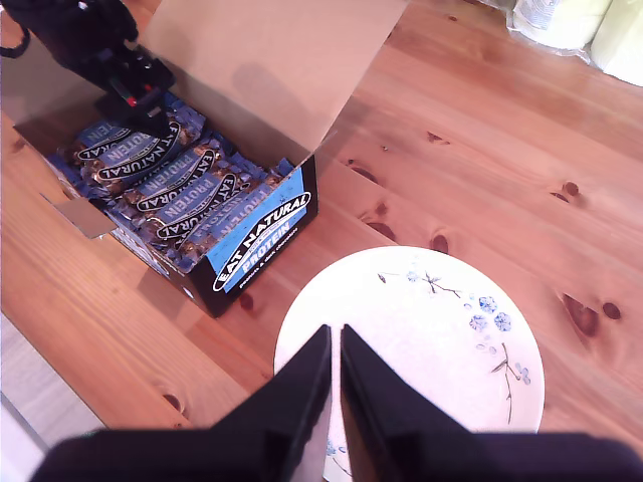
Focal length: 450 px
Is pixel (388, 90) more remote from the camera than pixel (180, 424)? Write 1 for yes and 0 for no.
1
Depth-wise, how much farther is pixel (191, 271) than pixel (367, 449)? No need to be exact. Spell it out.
twenty-three centimetres
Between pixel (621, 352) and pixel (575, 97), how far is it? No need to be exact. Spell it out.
thirty centimetres
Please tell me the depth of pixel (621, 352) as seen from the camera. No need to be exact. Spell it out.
thirty-seven centimetres
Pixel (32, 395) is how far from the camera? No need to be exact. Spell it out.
thirty-six centimetres
